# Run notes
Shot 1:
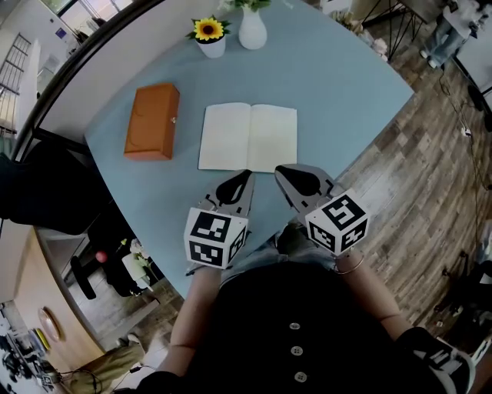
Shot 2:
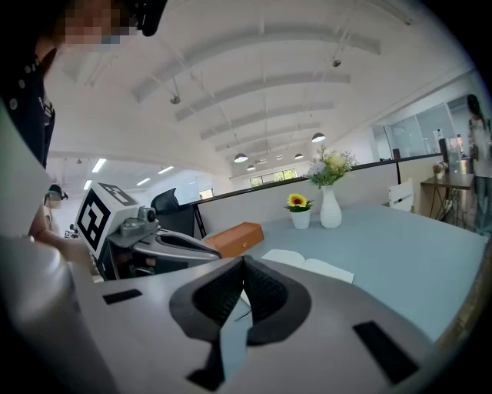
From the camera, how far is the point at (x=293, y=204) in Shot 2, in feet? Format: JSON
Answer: {"answer_ft": 1.8}
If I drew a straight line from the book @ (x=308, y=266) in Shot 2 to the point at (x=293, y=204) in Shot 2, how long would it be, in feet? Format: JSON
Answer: {"answer_ft": 1.0}
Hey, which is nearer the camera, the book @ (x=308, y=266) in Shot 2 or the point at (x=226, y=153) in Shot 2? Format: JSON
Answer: {"answer": "book @ (x=308, y=266) in Shot 2"}
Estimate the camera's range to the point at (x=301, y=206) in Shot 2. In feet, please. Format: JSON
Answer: {"answer_ft": 1.7}
